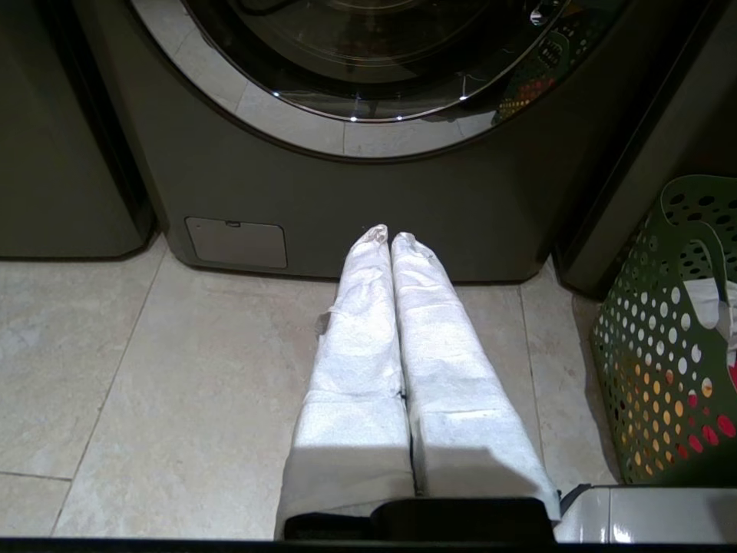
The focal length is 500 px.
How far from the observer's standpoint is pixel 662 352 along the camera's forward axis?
601 mm

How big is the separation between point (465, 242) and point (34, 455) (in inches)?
28.51

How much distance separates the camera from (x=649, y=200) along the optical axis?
72.1 centimetres

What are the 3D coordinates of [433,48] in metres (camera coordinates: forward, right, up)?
(0.590, 0.072, 0.265)

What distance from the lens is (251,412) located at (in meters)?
0.754

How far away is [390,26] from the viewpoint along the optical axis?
1.875ft

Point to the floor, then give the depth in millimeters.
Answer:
(83,369), 790 millimeters

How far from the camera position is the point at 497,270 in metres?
0.872

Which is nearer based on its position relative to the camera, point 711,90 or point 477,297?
point 711,90

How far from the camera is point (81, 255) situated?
89.0cm

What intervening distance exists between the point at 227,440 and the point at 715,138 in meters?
0.752

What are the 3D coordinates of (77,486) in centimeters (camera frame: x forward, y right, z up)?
(68.0, -41.3, -29.7)

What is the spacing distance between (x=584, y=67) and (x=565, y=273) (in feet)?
1.321

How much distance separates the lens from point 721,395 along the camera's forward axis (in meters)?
0.493

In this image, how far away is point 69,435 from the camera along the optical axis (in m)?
0.724

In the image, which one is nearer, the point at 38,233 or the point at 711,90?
the point at 711,90

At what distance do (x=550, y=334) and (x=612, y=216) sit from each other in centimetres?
21.7
